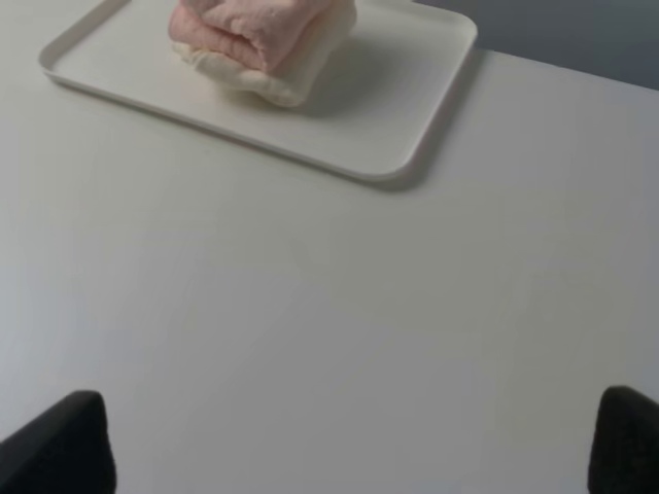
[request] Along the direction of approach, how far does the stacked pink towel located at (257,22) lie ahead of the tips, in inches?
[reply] around 14.9 in
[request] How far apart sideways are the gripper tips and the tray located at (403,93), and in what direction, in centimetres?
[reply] right: 6.0 cm
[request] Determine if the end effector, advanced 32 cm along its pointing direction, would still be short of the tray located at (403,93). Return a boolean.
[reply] true
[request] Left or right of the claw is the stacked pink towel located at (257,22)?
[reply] left
